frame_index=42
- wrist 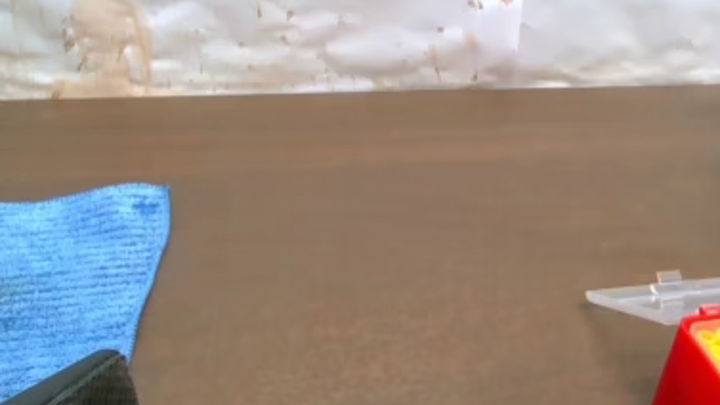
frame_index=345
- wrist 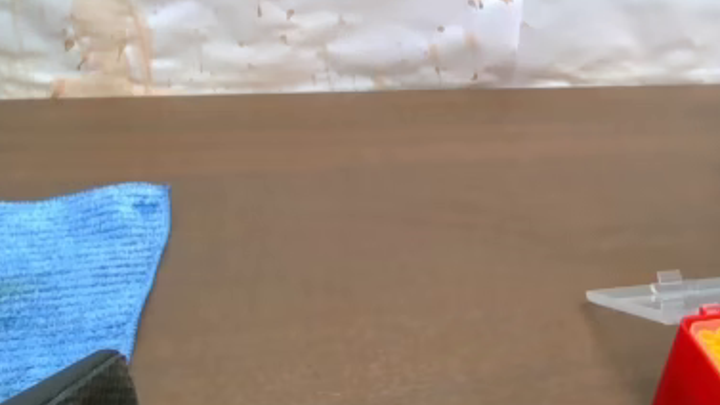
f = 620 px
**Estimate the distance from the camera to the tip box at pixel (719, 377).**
about 249 mm

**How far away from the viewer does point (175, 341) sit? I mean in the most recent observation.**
about 341 mm

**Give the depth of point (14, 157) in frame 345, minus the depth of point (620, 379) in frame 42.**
181 mm

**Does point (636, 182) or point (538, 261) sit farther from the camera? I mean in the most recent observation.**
point (636, 182)

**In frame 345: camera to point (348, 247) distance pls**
about 409 mm

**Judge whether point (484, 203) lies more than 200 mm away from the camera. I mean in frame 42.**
yes

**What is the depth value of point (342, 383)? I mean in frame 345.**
about 319 mm

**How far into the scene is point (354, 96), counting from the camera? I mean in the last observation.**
about 607 mm

